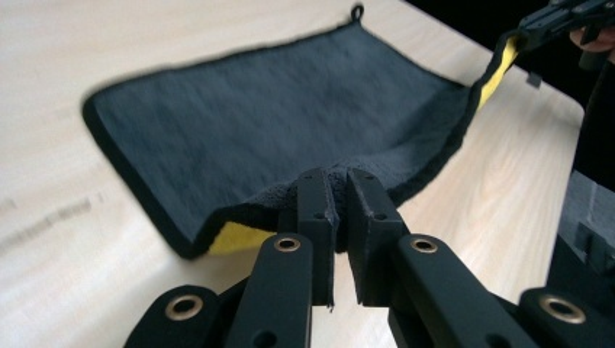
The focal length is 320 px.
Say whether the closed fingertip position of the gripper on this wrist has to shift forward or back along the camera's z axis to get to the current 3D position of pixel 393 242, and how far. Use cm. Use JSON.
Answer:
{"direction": "back", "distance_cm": 3.7}

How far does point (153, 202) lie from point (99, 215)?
3.0cm

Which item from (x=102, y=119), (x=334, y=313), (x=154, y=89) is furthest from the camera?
(x=154, y=89)

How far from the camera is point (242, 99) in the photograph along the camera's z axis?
0.290 metres

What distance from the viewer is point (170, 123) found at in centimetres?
25.0

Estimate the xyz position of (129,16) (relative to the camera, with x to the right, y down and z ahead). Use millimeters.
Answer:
(-190, -168, 333)

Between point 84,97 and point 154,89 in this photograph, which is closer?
point 84,97

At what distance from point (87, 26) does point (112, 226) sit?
0.757 ft

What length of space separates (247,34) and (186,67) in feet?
0.337

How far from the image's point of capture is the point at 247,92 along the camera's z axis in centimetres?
29.9

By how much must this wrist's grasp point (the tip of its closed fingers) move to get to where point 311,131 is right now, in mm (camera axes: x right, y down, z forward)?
(-7, -46, 171)

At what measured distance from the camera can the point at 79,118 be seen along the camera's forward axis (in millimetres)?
232

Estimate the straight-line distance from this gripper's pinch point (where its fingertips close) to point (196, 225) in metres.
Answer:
0.121

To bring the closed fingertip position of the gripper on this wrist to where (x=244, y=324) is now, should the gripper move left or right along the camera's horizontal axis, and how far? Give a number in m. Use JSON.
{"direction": "left", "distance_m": 0.020}

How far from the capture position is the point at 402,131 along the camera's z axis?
31.9 centimetres

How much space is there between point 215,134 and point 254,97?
6.2cm

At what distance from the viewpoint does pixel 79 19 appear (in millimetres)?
307

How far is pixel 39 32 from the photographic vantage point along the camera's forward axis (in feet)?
0.922

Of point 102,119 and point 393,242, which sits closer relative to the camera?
point 393,242

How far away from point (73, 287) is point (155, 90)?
0.170 m

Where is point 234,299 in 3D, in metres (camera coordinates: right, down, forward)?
(-0.015, 0.026, 0.064)

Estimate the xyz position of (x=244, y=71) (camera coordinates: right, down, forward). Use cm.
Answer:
(-6.4, -10.4, 31.9)

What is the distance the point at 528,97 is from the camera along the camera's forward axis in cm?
45.1

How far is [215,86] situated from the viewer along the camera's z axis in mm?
293

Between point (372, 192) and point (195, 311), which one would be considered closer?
point (195, 311)

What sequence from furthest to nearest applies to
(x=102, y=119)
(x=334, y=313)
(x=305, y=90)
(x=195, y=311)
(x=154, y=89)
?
(x=305, y=90), (x=154, y=89), (x=102, y=119), (x=334, y=313), (x=195, y=311)

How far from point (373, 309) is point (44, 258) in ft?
0.618
